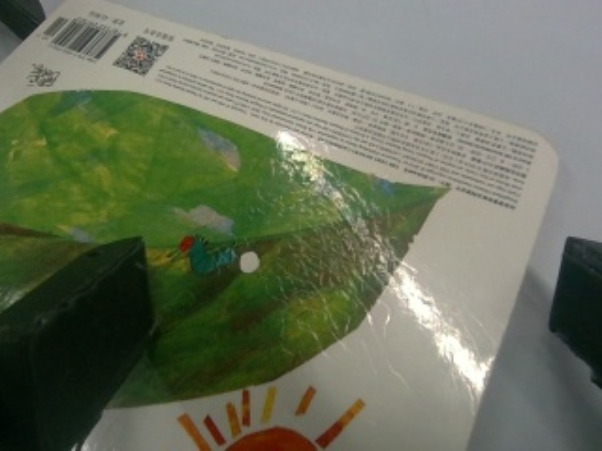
Input: Guess how far the spot at (307, 185) is from the lens. (in inches) Number only.
Output: 4.5
Input: Distance, the spot at (420, 260) to the spot at (125, 273)? (in inches) Number only.
Output: 2.7
Input: Seen from the camera, which is farther off, the spot at (125, 273) or the spot at (192, 143)?
Output: spot at (192, 143)
Input: Is it the spot at (420, 260) or the spot at (454, 68) that's closer to the camera?
Output: spot at (420, 260)
Input: Depth estimate for the spot at (420, 326), please. (in inches) Number only.
Output: 3.8
Input: Give me the range from the camera to the spot at (403, 115). (in inches) Number only.
Output: 4.8
